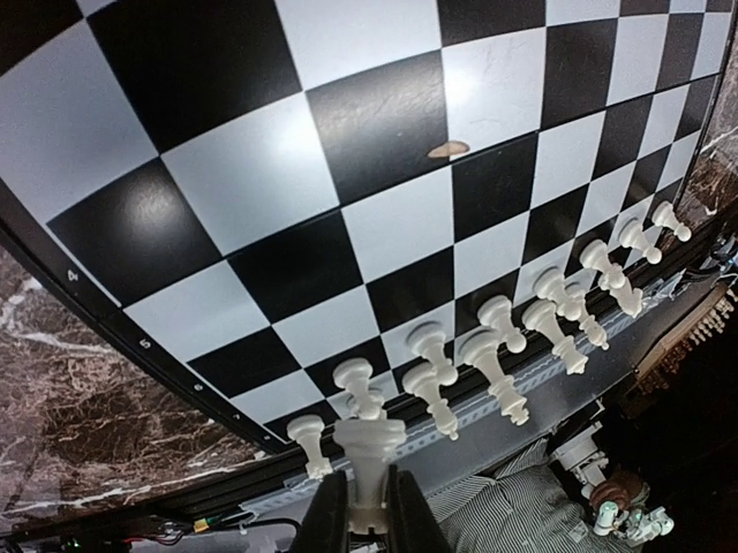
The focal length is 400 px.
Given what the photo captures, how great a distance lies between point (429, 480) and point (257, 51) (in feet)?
1.829

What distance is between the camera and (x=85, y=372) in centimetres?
12.4

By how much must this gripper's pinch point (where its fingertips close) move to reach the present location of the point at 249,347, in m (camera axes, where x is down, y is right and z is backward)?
(-0.032, -0.038, -0.031)

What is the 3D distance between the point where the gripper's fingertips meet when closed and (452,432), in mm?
81

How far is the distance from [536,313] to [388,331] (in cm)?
8.2

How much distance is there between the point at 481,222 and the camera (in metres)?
0.123

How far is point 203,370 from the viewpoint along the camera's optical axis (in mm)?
123

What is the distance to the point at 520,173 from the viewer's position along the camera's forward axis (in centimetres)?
11.2

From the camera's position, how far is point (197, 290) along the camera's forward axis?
0.323 feet

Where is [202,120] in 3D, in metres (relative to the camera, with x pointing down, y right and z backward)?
(-0.030, -0.030, -0.068)

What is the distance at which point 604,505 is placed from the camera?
2.057 feet

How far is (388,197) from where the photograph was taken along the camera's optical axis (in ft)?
0.330

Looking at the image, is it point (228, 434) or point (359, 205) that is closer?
point (359, 205)

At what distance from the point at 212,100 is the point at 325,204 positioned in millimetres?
38

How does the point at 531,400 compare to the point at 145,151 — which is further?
the point at 531,400

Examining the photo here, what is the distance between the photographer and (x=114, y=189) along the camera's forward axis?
0.230 ft

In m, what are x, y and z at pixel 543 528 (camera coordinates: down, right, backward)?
(0.579, 0.427, -0.721)

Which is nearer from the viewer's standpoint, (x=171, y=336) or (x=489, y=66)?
(x=489, y=66)

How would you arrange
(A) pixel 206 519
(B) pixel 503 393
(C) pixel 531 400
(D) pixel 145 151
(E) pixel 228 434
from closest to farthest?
(D) pixel 145 151 < (B) pixel 503 393 < (E) pixel 228 434 < (A) pixel 206 519 < (C) pixel 531 400

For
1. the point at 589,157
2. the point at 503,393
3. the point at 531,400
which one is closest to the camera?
the point at 589,157

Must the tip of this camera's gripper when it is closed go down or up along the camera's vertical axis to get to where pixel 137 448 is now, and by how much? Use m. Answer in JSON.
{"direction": "down", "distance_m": 0.038}

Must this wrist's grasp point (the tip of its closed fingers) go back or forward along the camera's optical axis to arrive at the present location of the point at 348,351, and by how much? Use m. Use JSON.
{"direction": "forward", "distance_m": 0.055}

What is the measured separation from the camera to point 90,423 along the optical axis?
14.6 cm

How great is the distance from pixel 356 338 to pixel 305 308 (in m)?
0.030

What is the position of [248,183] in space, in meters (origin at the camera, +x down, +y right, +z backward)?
(-0.021, -0.024, -0.083)

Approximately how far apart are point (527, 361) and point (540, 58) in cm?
26.3

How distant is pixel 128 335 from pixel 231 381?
44 mm
